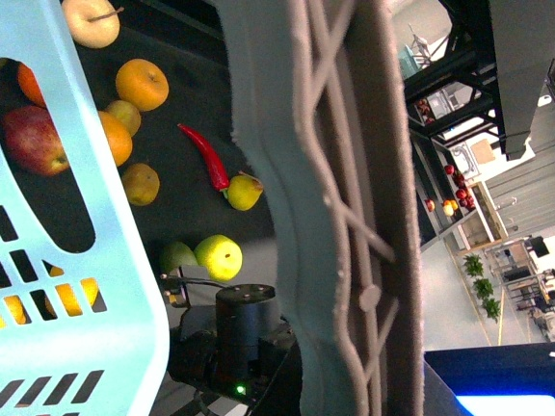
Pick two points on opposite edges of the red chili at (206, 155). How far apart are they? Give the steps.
Real span ≈ 13.4 cm
Edges: (190, 127), (225, 187)
Span in the image = √((225 − 190)² + (187 − 127)²) = 69 px
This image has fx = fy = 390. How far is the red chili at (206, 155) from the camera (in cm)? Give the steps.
Depth = focal length × real span ÷ span in the image = 390 × 13.4 ÷ 69 = 75.7 cm
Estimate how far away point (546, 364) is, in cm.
26.4
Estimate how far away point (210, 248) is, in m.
0.611
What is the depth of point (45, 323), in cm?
24.2
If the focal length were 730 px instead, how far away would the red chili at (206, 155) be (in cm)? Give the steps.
Depth = focal length × real span ÷ span in the image = 730 × 13.4 ÷ 69 = 141.8 cm
